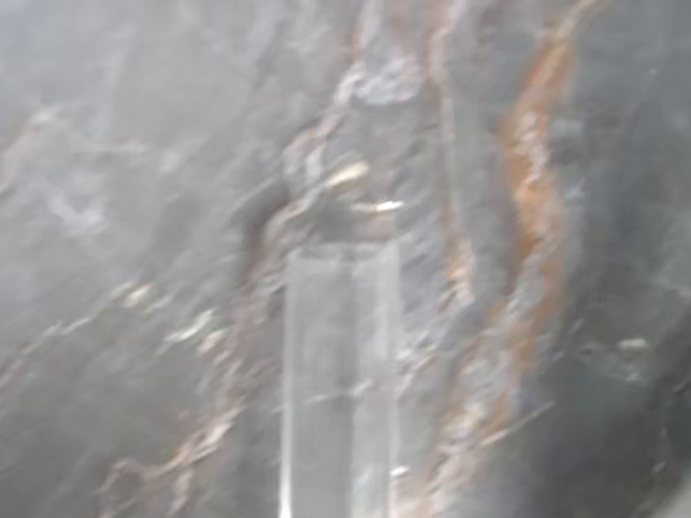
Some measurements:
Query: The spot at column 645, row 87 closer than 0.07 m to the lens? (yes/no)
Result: no
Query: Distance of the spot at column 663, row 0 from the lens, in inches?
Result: about 5.0 in
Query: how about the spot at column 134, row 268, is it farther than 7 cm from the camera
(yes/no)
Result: yes
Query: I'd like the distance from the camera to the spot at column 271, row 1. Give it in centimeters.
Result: about 11.0 cm
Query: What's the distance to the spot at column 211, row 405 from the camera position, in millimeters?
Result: about 98 mm
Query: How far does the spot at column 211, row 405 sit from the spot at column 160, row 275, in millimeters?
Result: about 19 mm
